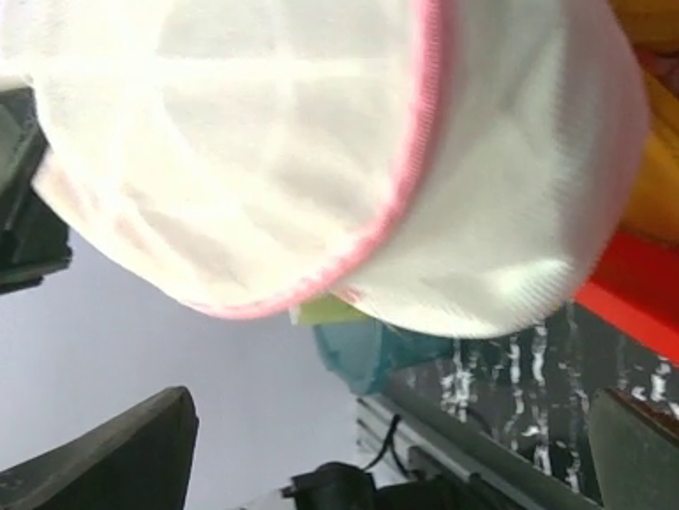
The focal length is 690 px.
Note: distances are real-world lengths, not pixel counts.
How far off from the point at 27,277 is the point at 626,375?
31.5 centimetres

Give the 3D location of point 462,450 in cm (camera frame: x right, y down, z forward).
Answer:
(11.1, 17.6, 60.3)

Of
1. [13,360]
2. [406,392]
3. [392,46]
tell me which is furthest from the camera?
[13,360]

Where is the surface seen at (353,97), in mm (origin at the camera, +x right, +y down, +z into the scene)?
(4, -38, 172)

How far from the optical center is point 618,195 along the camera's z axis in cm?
21.1

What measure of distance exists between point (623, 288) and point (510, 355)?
24.4cm

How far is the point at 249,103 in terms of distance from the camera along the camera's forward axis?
18.5 cm

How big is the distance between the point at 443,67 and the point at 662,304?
162mm

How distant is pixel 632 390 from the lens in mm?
382

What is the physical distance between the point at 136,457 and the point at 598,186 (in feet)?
0.49

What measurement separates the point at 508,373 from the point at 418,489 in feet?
0.50

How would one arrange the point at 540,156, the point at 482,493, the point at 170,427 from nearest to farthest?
the point at 170,427
the point at 540,156
the point at 482,493

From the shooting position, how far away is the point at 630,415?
0.12 metres

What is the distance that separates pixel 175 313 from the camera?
852 mm

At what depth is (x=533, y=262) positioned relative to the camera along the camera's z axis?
0.666 feet

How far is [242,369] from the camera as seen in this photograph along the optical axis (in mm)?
876

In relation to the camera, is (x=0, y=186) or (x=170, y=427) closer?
(x=170, y=427)

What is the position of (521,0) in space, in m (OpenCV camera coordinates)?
(0.045, -0.063, 0.173)

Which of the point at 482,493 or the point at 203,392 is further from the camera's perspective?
the point at 203,392

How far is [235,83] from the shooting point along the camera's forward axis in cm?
18.5

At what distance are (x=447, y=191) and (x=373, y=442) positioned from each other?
716 millimetres

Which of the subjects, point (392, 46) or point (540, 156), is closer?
point (392, 46)

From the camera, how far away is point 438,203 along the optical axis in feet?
0.61
